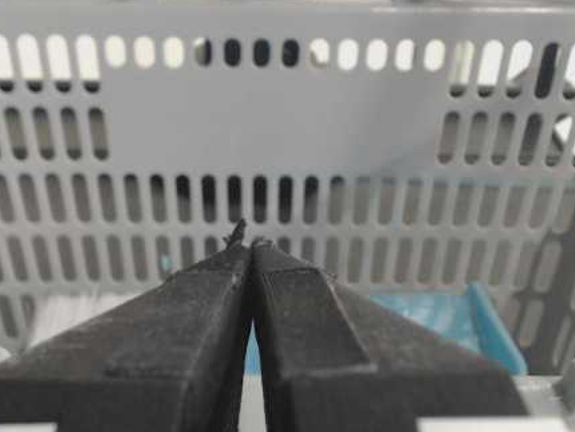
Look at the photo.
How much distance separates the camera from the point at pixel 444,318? about 484 mm
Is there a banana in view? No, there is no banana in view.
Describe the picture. Dark gripper fingers point toward a grey plastic wall with rows of slots, with a blue object behind them near the bottom.
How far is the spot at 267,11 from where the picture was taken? about 445 mm
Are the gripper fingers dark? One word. Yes
